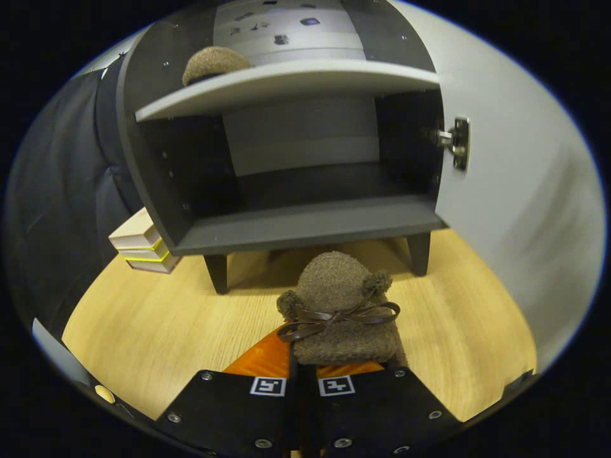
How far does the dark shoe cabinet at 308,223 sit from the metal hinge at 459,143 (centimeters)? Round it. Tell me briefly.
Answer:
17 centimeters
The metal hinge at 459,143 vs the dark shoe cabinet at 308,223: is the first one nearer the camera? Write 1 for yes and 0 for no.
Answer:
1
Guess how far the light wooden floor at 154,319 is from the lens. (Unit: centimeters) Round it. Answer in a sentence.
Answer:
It's roughly 25 centimeters from the lens.
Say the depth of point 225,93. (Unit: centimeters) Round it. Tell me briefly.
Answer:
Around 16 centimeters.
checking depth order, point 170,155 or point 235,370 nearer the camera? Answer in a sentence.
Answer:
The nearer one is point 235,370.
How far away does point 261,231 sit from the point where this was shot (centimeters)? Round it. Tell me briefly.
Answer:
Roughly 22 centimeters from the viewpoint.
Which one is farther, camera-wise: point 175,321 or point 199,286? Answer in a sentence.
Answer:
Point 199,286, it's more distant.
